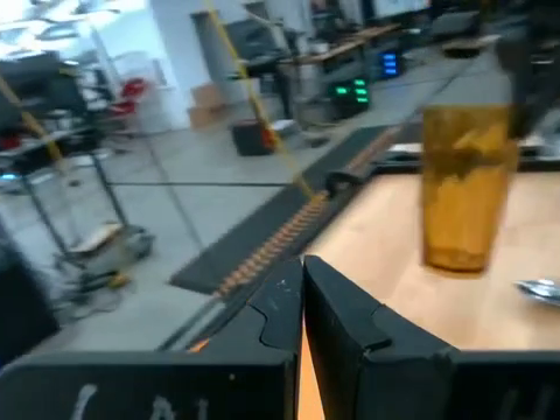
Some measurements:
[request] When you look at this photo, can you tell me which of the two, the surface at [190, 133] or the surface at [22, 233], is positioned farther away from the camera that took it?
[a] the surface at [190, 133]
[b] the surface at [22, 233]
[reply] [a]
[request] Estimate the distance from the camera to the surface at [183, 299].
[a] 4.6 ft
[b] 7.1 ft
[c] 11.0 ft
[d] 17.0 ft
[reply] [b]
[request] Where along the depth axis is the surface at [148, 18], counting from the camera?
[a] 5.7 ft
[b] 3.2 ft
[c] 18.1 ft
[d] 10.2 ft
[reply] [c]
